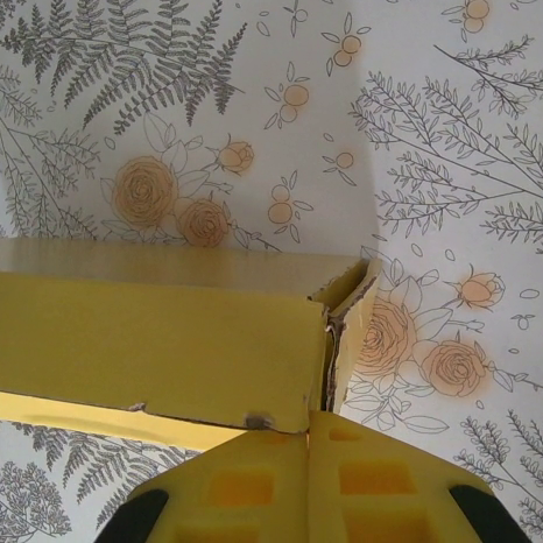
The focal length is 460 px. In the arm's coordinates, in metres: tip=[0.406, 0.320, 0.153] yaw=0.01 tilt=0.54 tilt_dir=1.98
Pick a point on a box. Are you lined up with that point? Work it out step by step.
Box: at (188, 347)
Going straight down, the gripper lands at: (365, 348)
Offset right in the picture: about -0.022 m
Offset up in the picture: about 0.019 m
Picture right, in the arm's axes = (cos(yaw), sin(yaw)) = (cos(0.01), sin(0.01)) = (1.000, 0.010)
Picture up, in the arm's axes = (-sin(yaw), cos(yaw)) = (-0.010, 1.000)
Move = offset right * picture right + offset up * picture up = -0.022 * (1.000, 0.010) + 0.019 * (-0.010, 1.000) = (-0.022, 0.019) m
Goal = tip + move = (0.406, 0.320) + (-0.022, 0.019) = (0.384, 0.339) m
Distance to move = sqrt((-0.022)^2 + 0.019^2) = 0.029 m
Lined up (within 0.02 m)? 0.029 >= 0.02, so no
